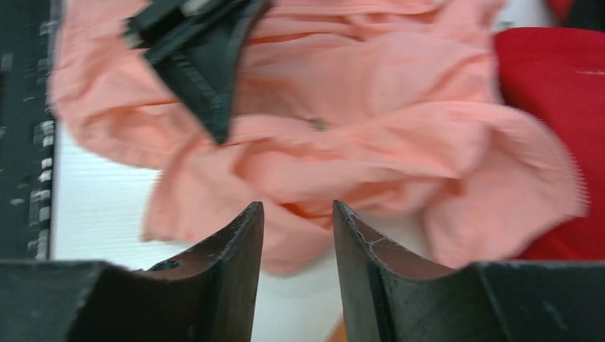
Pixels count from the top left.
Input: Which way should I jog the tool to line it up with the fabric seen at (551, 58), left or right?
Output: right
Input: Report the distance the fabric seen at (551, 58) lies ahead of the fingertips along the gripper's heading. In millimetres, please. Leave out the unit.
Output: 210
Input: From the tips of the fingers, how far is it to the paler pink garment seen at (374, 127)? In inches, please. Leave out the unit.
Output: 5.5
